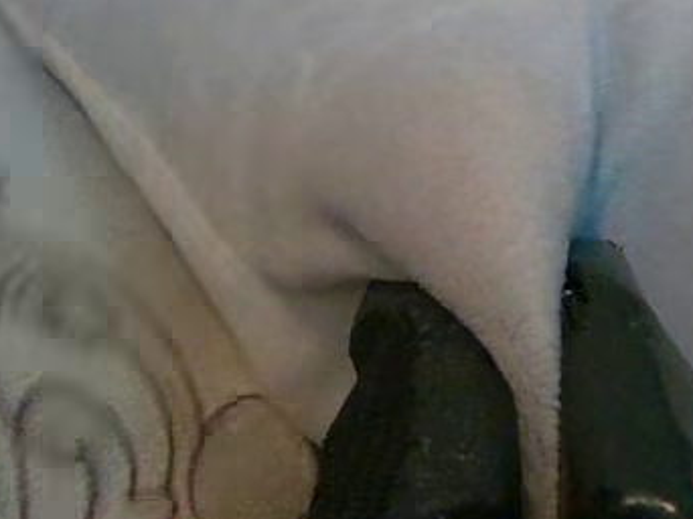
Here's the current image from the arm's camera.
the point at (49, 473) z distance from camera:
10.7cm
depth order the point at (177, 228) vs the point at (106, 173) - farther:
the point at (106, 173)
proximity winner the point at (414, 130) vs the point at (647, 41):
the point at (414, 130)
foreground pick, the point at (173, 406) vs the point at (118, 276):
the point at (173, 406)
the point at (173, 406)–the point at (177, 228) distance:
3.0cm
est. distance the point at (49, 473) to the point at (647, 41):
9.7cm
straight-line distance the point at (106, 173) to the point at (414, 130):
9.7cm
